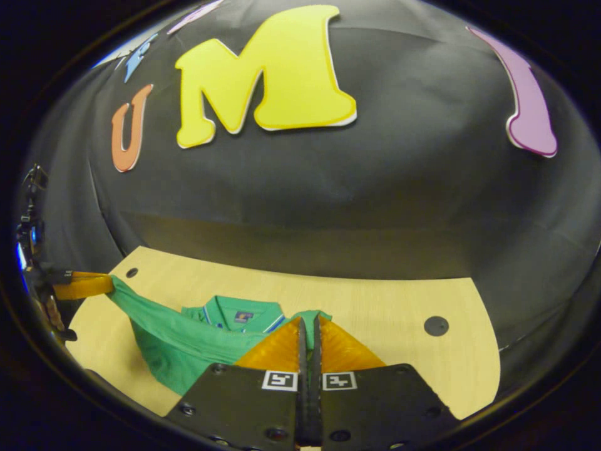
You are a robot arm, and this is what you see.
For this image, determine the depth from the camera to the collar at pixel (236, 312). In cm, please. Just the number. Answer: 36.6
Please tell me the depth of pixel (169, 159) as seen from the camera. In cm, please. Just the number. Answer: 35.4
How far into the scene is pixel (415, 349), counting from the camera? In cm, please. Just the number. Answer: 23.6
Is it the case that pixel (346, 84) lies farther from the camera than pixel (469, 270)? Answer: nope
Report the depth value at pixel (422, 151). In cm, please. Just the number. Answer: 21.2
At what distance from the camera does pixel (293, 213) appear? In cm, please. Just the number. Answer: 32.9
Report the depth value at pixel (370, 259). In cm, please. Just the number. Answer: 35.9
